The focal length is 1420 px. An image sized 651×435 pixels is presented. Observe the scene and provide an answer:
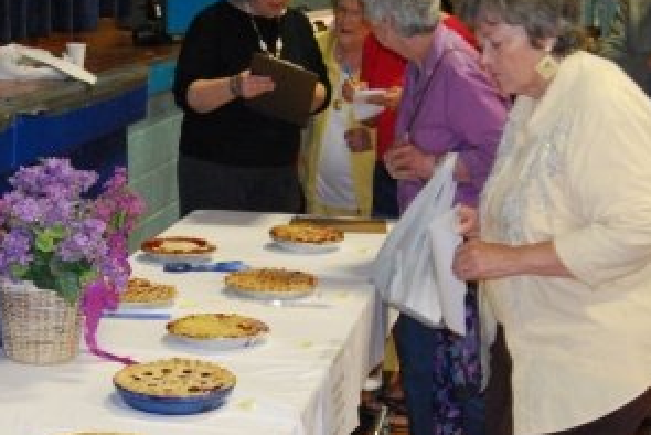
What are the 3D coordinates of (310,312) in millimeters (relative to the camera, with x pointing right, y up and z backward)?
(-33, -200, -3008)

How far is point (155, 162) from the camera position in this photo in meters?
5.36

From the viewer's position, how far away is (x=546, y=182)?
2.51 m

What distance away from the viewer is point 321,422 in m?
2.52

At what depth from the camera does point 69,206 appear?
2441 mm

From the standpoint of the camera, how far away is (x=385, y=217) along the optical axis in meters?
4.28

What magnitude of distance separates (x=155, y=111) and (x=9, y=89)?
6.16 ft

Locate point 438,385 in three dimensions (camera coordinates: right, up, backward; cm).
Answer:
(28, -42, -356)

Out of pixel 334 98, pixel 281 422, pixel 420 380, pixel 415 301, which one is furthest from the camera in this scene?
pixel 334 98

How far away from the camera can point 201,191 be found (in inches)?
172

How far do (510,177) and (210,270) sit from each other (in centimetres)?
98

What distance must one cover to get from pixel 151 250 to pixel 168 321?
61cm

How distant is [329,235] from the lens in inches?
143

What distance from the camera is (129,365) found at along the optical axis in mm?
2568

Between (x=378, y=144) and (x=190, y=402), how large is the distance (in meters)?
1.81

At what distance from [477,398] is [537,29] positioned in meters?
1.17

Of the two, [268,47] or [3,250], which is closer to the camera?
[3,250]

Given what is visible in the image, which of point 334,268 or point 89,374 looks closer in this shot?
point 89,374

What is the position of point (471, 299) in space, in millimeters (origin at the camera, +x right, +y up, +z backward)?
(339, -192, -3360)

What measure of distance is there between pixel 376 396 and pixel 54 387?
7.15 ft

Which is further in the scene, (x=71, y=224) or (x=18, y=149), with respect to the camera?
(x=18, y=149)

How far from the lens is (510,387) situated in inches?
107

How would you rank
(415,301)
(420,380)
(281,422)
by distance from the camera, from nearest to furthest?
(281,422), (415,301), (420,380)
